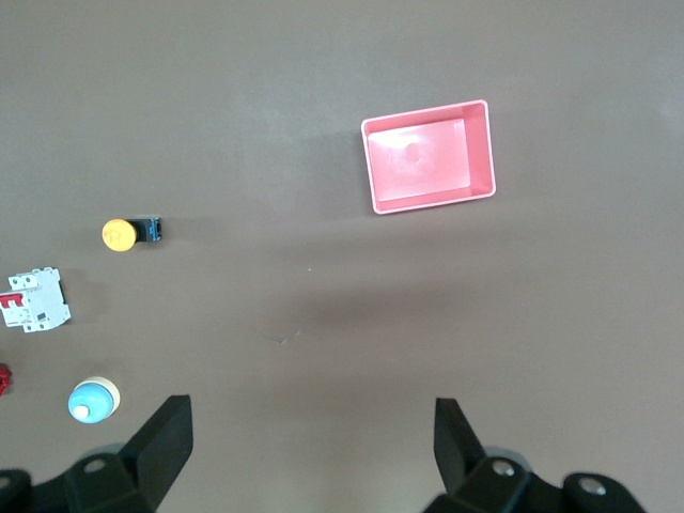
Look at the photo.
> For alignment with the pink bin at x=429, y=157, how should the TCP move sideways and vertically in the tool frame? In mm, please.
125 mm right, 146 mm up
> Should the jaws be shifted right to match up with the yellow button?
No
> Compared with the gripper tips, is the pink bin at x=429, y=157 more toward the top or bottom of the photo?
Top
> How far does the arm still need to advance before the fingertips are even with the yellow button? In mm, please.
Around 335 mm
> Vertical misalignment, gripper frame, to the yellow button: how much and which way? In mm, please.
48 mm up
